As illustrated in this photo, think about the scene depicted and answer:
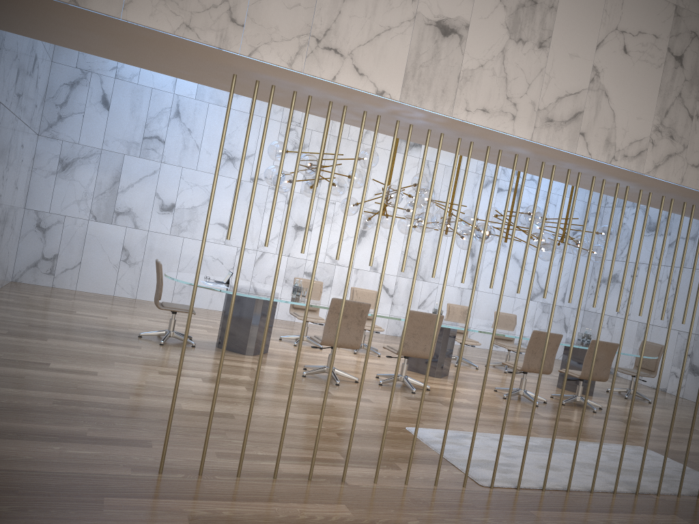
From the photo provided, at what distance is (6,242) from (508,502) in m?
8.14

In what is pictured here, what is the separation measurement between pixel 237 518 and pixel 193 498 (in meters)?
0.31

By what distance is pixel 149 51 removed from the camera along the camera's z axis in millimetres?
3673

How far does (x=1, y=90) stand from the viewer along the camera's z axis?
701 cm

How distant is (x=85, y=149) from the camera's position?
10.4 meters

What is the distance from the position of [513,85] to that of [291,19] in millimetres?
1531

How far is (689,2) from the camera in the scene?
445 cm

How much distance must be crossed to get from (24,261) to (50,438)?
24.1 ft

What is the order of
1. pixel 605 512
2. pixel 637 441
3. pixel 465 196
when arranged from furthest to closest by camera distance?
pixel 465 196 → pixel 637 441 → pixel 605 512

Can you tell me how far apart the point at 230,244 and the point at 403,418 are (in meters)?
6.29

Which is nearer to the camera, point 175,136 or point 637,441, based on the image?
point 637,441

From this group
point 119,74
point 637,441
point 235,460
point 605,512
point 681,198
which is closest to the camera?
point 235,460

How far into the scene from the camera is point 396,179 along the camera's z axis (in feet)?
40.9

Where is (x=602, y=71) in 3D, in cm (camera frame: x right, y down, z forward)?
(177, -133, 423)

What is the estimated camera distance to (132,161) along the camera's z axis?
10.7m

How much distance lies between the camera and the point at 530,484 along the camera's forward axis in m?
4.71

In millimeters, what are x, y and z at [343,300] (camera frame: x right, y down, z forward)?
(-38, 254, 3984)

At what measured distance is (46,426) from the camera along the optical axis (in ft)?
13.3

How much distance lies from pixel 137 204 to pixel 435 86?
8.20 m

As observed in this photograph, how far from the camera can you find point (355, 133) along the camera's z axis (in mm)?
12074

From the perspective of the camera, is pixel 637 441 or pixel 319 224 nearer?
pixel 637 441

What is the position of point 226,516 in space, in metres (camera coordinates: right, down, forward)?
(-0.66, 1.38, 3.27)

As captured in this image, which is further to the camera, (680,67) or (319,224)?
(319,224)
